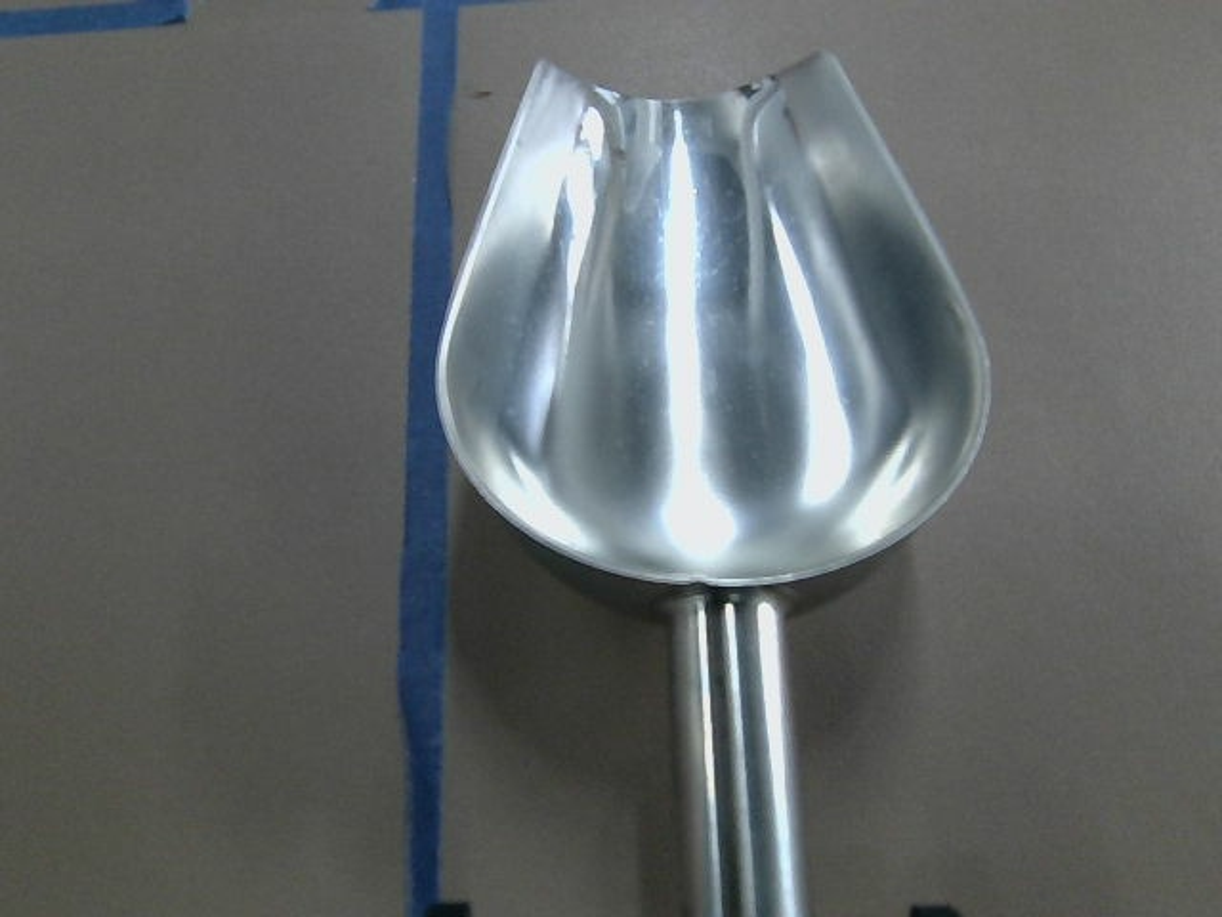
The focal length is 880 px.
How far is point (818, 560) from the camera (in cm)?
17.4
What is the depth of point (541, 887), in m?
0.167
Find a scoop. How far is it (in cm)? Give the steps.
Pixel: (715, 362)
Edge pixels: (546, 553), (979, 329)
Size in pixels = √((979 - 546)² + (553 - 329)²) = 488 px
Real size ≈ 9.9 cm
Depth = focal length × real size / size in pixels = 880 × 9.9 / 488 = 17.9 cm
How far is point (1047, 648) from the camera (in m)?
0.181
